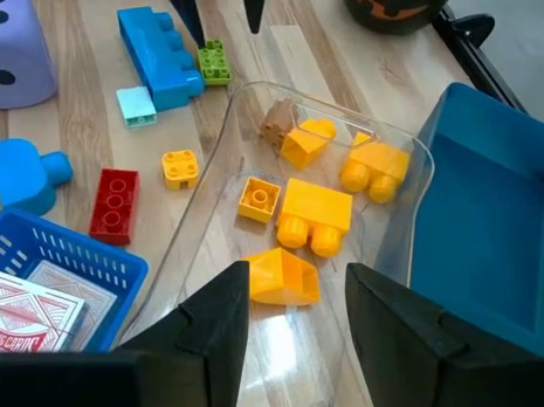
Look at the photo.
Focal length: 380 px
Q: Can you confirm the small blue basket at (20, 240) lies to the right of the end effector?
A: No.
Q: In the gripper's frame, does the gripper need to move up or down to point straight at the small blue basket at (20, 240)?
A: down
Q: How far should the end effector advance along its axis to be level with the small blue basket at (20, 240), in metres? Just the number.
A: 0.162
